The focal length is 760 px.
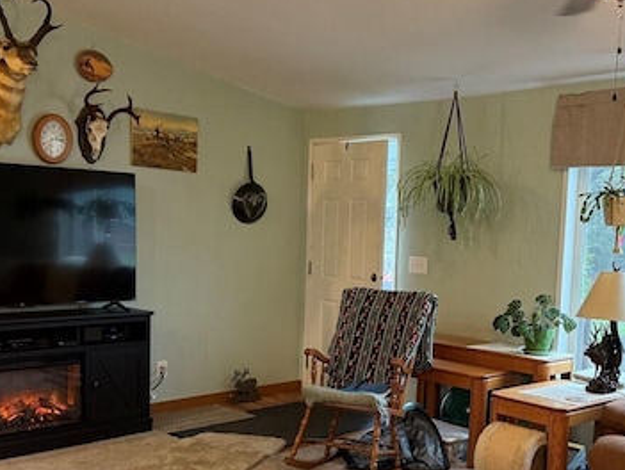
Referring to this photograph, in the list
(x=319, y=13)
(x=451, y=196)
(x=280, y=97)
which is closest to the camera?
(x=319, y=13)

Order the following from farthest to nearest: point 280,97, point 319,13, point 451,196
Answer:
point 280,97, point 451,196, point 319,13

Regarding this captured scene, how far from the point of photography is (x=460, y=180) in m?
4.85

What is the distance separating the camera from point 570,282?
14.7 ft

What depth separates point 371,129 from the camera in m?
5.71

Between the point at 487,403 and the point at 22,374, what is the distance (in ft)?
8.66

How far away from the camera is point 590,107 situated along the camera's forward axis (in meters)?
4.30

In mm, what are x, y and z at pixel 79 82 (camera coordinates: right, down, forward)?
(-1437, -937, 4978)

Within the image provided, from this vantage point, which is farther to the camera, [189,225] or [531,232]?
[189,225]

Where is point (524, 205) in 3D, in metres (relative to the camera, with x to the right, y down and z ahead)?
(1.33, -0.18, 4.71)

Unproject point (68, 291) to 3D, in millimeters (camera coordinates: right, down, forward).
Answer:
(-1456, 344, 4724)

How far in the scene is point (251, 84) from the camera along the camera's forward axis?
223 inches

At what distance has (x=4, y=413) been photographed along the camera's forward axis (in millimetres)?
4350

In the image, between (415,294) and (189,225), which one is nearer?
(415,294)

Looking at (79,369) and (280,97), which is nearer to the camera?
(79,369)

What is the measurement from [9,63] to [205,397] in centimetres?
260

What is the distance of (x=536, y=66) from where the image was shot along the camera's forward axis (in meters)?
4.29

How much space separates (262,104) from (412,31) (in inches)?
80.0

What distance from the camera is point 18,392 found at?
4.42 meters

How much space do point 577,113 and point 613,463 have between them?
6.99ft

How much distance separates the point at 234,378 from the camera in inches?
227

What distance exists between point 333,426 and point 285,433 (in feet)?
1.89

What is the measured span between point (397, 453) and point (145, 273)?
2177mm
